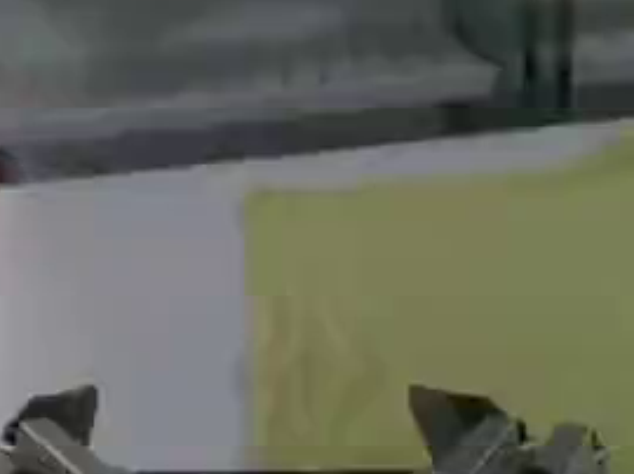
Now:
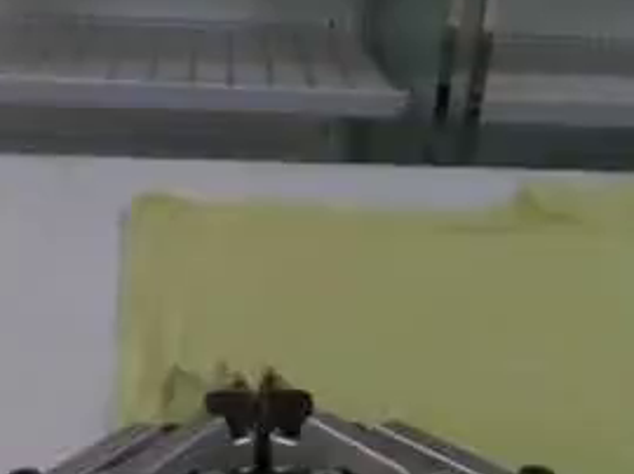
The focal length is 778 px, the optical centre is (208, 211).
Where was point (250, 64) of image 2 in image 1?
[340, 64]
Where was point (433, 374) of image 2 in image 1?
[530, 307]
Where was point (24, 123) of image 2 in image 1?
[136, 152]
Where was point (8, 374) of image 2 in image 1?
[162, 346]
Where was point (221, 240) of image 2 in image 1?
[329, 220]
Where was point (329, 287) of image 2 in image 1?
[431, 247]
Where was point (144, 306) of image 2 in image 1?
[268, 281]
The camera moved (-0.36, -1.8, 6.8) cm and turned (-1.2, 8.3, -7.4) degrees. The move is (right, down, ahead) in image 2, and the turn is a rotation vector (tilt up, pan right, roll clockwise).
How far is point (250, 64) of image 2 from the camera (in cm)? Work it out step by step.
In image 1: (340, 64)
Lens distortion: small
Corrected for the turn = (340, 64) rotated by (1.2, -8.3, 7.4) degrees = (245, 60)
Shift in x = 245 - 250 = -5 px, too small to triangulate
Depth ≈ 118.6 cm
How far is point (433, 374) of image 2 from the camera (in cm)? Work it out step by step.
In image 1: (530, 307)
Lens distortion: small
Corrected for the turn = (530, 307) rotated by (1.2, -8.3, 7.4) degrees = (391, 318)
Shift in y = 318 - 374 = -56 px
Pixels from centre = 318 - 211 = 107 px
Depth = (focal length × move down - pixels from centre × move ahead) / shift = (778 × (-1.8) - 107 × 6.8) / (-56) = (-1400.4 - 727.6) / (-56) = -2128 / (-56) = 38.0 cm
